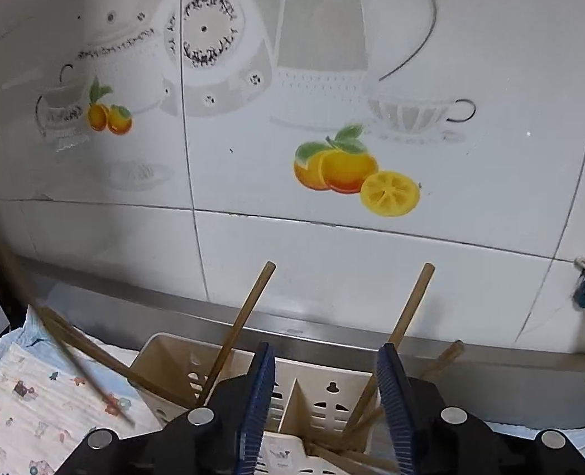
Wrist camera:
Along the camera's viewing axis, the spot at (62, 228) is 39.3 cm out.
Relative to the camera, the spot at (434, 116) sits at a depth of 22.0 cm.
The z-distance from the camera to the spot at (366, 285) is 30.3 cm.
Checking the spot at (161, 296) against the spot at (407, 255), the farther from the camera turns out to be the spot at (161, 296).
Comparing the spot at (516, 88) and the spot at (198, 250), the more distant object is the spot at (198, 250).
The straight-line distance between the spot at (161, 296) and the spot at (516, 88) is 40.0 cm.
